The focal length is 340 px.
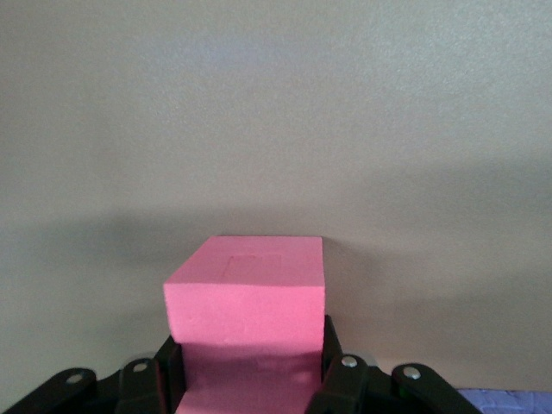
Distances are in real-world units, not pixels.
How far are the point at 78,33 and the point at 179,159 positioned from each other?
0.275ft

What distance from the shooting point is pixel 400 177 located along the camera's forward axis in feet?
0.54

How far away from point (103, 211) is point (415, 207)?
0.17 meters

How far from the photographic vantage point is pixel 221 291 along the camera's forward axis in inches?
4.58

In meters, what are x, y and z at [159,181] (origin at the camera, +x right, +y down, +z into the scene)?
(-0.065, -0.015, 0.182)

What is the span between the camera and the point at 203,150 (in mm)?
175

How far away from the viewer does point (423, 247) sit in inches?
6.63

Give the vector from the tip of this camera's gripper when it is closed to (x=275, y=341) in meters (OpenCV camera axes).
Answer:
(0.010, -0.012, -0.044)

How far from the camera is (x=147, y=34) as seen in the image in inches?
6.60

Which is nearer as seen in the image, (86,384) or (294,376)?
(86,384)

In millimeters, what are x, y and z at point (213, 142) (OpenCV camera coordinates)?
(-34, -34, 173)

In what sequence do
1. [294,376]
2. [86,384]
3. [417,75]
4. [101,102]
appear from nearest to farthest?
[86,384] < [294,376] < [417,75] < [101,102]

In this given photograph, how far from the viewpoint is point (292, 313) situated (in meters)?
0.12

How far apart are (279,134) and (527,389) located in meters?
0.19

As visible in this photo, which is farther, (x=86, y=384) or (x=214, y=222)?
(x=214, y=222)

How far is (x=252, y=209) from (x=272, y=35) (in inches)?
3.38

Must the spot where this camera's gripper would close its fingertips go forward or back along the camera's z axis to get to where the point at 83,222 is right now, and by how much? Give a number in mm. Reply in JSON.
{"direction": "forward", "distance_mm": 30}

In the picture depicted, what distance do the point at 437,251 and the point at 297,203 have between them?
0.07 m

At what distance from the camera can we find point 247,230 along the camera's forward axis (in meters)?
0.18

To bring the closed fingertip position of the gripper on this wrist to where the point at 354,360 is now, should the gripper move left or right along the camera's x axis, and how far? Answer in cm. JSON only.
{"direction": "right", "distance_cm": 3.7}

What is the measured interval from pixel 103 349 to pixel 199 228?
10.7 centimetres

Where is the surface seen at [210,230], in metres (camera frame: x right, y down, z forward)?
(-0.037, 0.012, 0.183)

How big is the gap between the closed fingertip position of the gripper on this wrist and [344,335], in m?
0.05

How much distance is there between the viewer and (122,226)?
0.19 metres

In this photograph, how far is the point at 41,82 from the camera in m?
0.18

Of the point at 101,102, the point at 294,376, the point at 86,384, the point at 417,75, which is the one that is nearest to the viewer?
the point at 86,384
